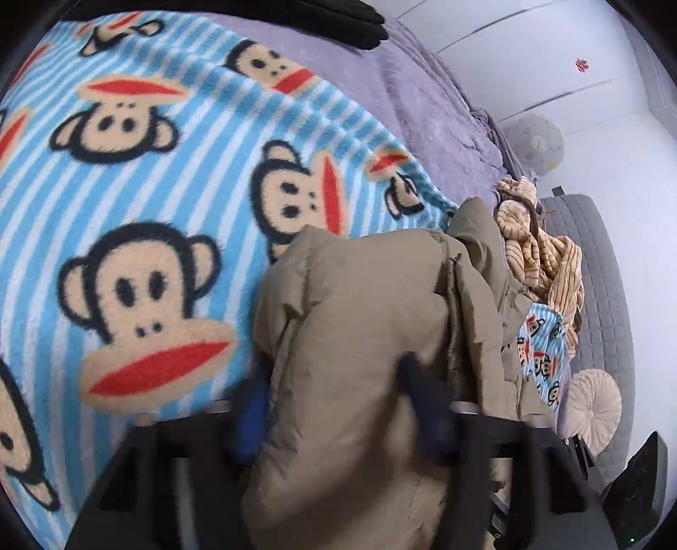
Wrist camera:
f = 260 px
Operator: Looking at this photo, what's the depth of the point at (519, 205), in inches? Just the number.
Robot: 21.5
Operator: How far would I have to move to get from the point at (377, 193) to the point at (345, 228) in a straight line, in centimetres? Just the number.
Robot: 4.9
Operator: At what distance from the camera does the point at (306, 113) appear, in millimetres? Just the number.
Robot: 148
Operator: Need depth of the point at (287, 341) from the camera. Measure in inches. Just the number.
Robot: 3.9
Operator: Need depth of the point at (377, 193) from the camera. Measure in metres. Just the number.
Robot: 0.195
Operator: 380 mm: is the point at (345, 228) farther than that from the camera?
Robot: No
